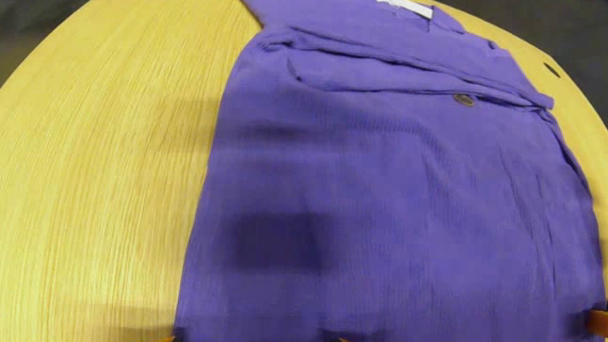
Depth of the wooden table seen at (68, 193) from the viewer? 18.1 cm
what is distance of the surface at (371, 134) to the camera 23.5 cm
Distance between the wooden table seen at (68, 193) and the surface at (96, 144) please 5.4 cm
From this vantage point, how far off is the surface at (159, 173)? 20.3 cm
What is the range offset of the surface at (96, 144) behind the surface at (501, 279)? 3.2 cm
